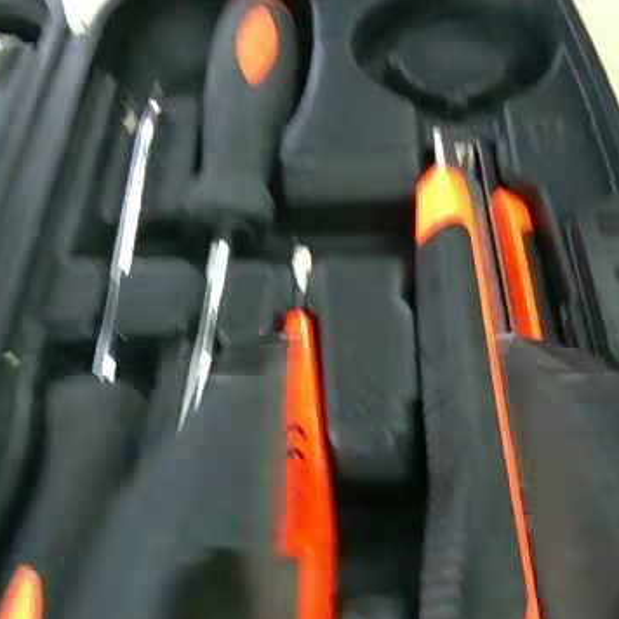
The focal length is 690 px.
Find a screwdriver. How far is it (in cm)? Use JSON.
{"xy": [251, 59], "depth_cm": 18.1}
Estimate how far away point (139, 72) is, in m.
0.198
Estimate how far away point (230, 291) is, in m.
0.148
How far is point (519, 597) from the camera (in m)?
0.092
